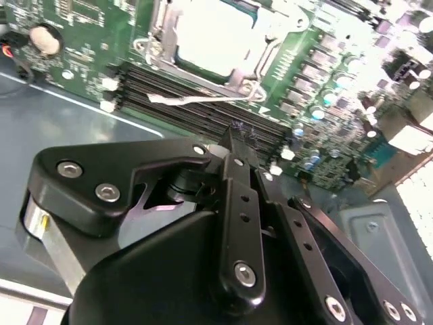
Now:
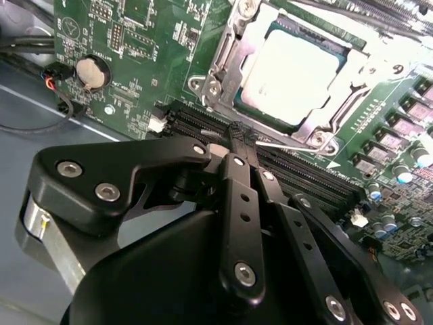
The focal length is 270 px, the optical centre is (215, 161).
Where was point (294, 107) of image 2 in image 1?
[224, 59]
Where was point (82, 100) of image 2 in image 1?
[41, 67]
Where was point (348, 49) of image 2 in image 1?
[258, 8]
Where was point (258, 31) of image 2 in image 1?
out of view
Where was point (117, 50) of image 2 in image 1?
[66, 17]
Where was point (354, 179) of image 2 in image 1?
[282, 121]
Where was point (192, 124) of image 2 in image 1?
[141, 82]
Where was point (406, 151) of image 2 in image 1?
[318, 93]
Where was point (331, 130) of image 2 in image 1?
[256, 78]
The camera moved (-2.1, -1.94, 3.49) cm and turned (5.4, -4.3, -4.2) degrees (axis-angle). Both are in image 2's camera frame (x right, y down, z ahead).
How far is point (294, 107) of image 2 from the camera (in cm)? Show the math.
In image 1: (224, 59)
Lens distortion: small
With the camera's turn undone = (224, 59) rotated by (-5.4, 4.3, 4.2) degrees = (250, 88)
Parallax in x = 250 − 294 = -44 px
Pixels from centre = 250 − 215 = 35 px
Depth = (focal length × move right − pixels from centre × move ahead) / parallax = (270 × (-2.1) − 35 × 3.49) / (-44) = (-567 − 122.15) / (-44) = -689.15 / (-44) = 15.7 cm
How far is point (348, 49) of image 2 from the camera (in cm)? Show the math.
In image 1: (258, 8)
Lens distortion: small
With the camera's turn undone = (258, 8) rotated by (-5.4, 4.3, 4.2) degrees = (286, 42)
Parallax in x = 286 − 348 = -62 px
Pixels from centre = 286 − 215 = 71 px
Depth = (focal length × move right − pixels from centre × move ahead) / parallax = (270 × (-2.1) − 71 × 3.49) / (-62) = (-567 − 247.79) / (-62) = -814.79 / (-62) = 13.1 cm
